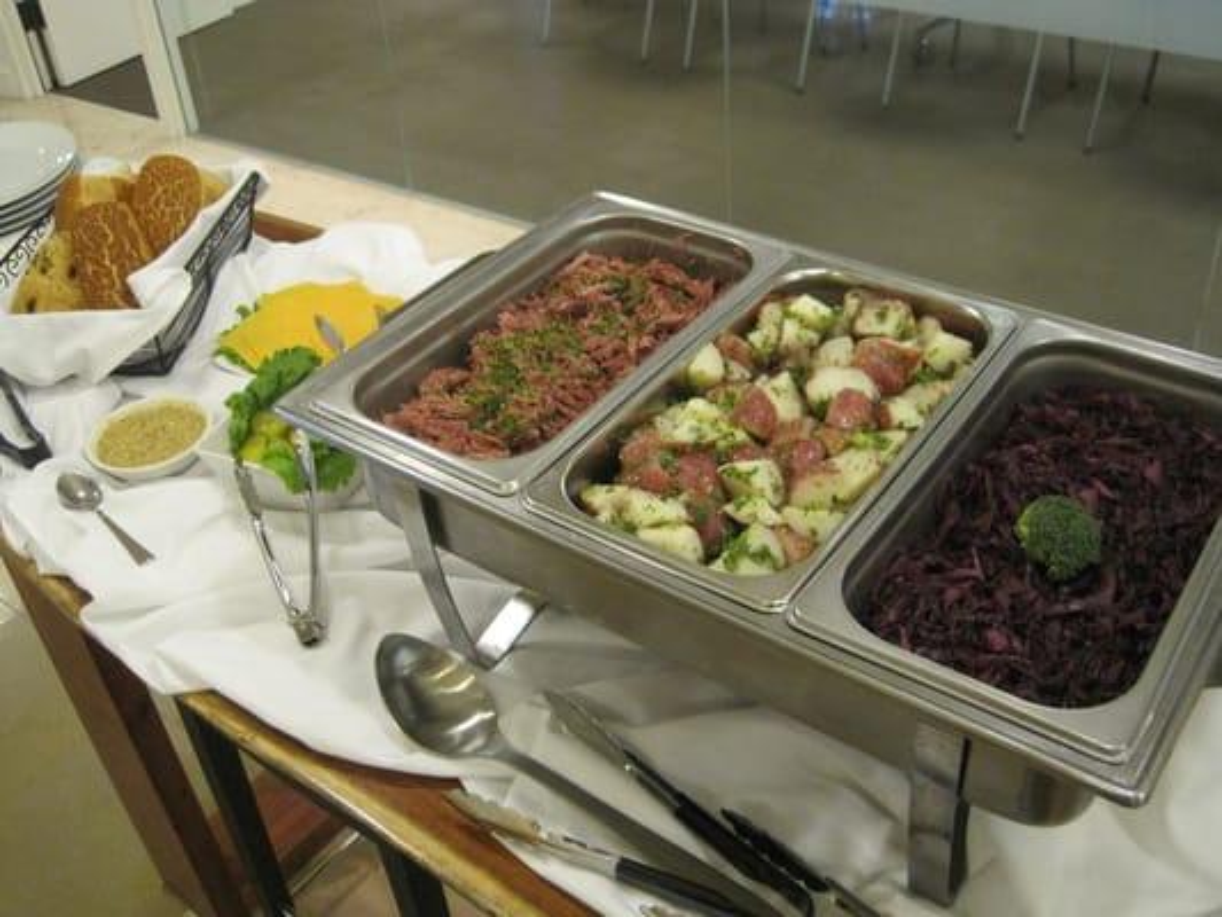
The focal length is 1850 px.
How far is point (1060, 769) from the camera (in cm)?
97.5
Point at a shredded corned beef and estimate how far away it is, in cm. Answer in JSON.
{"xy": [553, 356], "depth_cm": 130.2}
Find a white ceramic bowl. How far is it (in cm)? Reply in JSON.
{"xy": [264, 477], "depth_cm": 138.0}
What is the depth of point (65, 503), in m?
1.405
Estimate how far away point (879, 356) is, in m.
1.261
